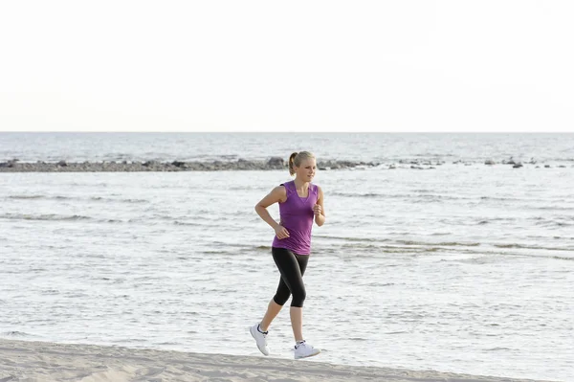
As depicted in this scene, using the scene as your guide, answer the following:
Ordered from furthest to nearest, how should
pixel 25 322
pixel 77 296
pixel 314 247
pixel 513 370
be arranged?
1. pixel 314 247
2. pixel 77 296
3. pixel 25 322
4. pixel 513 370

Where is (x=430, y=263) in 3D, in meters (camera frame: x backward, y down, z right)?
(-29.01, 1.28, 2.52)

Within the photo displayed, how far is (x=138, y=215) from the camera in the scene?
4837 centimetres

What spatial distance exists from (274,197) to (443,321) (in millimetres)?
5392

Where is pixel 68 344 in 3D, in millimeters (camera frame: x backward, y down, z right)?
(-15456, 1440, -2056)

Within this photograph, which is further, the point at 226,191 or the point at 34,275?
the point at 226,191

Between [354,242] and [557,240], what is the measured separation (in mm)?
4622

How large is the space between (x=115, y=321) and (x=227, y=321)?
1.27 m

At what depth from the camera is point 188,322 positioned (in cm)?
1847

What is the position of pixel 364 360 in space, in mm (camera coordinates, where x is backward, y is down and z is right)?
(-15159, 1562, 719)

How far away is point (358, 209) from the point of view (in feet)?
176

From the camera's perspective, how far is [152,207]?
5420 cm

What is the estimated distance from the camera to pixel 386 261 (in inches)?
1157

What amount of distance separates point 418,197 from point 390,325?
1763 inches

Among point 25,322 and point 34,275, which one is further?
point 34,275

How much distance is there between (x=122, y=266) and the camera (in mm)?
27313

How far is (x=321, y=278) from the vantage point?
25209 millimetres

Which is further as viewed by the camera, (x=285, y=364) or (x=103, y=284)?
(x=103, y=284)

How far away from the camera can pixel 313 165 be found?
44.9 feet

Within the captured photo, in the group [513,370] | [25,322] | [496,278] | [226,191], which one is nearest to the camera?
[513,370]

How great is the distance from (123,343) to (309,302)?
4976 millimetres

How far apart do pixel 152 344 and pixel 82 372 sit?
4080 mm

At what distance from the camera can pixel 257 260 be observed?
29.3 metres
